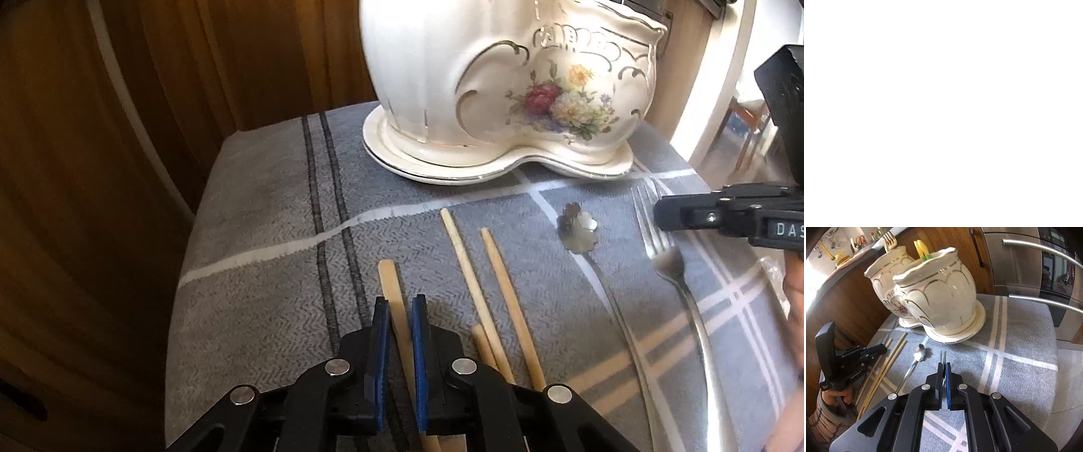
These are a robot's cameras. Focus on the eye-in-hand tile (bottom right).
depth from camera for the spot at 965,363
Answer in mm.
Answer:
roughly 138mm
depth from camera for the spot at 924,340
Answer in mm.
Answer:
roughly 189mm
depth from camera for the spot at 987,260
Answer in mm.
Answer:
roughly 263mm
